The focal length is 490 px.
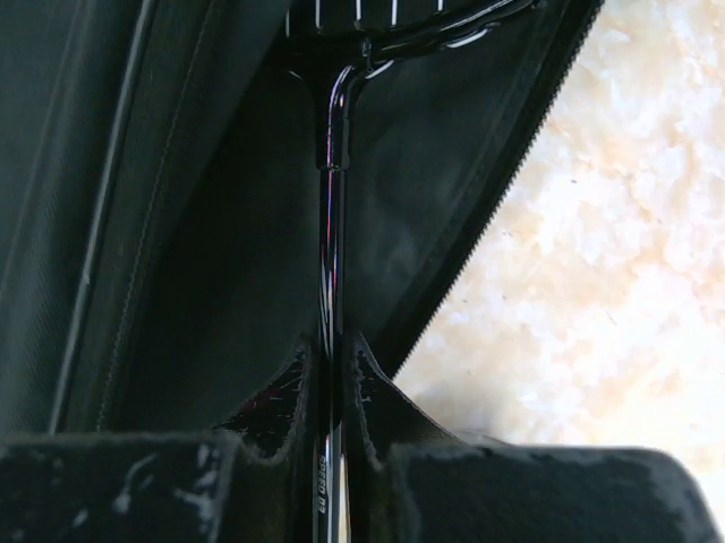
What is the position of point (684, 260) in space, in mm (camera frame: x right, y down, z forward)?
(241, -8, 371)

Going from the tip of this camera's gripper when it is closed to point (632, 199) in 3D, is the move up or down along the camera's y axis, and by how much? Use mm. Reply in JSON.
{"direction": "up", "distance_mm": 72}

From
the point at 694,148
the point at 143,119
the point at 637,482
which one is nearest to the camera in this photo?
the point at 637,482

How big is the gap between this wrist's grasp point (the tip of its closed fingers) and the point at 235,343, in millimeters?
84

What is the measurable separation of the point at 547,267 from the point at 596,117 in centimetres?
10.5

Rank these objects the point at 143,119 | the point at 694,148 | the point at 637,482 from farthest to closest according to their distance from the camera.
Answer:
the point at 694,148
the point at 143,119
the point at 637,482

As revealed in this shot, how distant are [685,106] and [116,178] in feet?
1.276

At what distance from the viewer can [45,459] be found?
0.032m

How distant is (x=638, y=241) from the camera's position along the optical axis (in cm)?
35.4

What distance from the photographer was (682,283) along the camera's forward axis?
37.4cm

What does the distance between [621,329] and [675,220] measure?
90 mm

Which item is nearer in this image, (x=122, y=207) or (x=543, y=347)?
(x=122, y=207)

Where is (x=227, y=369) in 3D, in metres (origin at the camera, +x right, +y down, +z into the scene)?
(-0.060, 0.044, 0.216)

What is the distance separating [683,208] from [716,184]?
0.035 meters

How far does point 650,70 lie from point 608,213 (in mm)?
101

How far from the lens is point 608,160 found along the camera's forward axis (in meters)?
0.337

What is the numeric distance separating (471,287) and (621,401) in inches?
6.35

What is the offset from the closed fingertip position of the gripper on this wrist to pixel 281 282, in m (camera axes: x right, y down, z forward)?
(-0.027, -0.017, 0.064)

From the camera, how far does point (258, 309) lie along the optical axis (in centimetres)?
21.5

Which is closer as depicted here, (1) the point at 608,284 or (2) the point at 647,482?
(2) the point at 647,482

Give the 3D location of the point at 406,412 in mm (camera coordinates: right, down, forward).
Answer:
(8, 25, 87)

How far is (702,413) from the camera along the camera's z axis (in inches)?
15.76

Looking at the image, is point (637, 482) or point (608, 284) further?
point (608, 284)

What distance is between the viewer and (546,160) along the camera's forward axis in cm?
32.0

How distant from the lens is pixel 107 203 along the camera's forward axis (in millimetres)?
104

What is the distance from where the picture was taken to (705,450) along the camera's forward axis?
1.338ft

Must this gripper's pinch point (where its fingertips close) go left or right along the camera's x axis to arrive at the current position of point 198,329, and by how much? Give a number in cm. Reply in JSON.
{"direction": "left", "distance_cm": 6.3}
